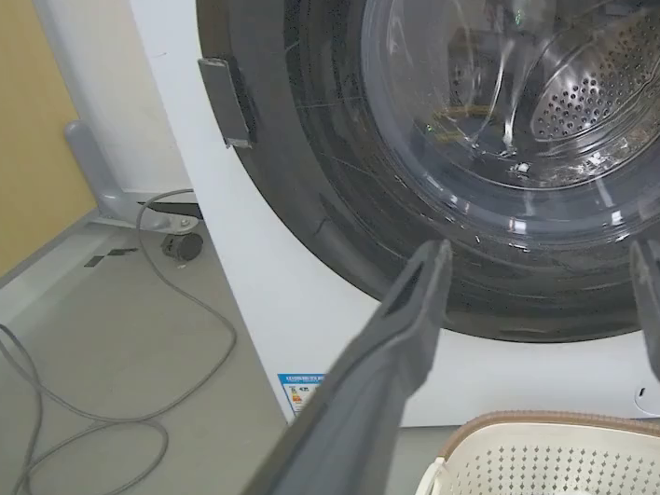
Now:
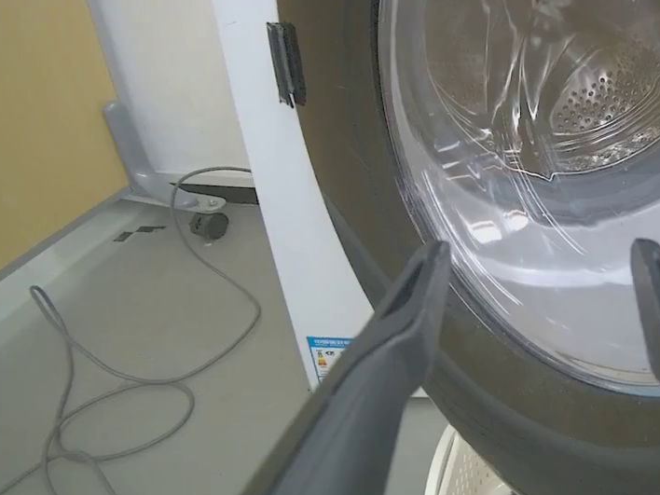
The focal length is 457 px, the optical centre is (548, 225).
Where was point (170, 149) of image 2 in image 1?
[138, 168]
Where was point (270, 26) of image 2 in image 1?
[203, 63]
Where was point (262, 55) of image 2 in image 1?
[198, 91]
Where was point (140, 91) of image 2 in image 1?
[102, 110]
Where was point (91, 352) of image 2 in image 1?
[60, 390]
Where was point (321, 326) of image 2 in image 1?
[292, 363]
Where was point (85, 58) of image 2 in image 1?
[41, 78]
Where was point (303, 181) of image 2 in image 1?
[257, 218]
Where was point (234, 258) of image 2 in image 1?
[209, 281]
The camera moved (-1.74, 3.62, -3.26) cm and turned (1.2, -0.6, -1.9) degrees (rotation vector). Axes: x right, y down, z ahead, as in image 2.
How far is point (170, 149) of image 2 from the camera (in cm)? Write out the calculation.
In image 1: (138, 168)
Lens distortion: too large to triangulate
Estimated depth ≈ 94.0 cm
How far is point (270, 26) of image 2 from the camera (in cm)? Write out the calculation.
In image 1: (203, 63)
Lens distortion: too large to triangulate
Estimated depth ≈ 33.4 cm
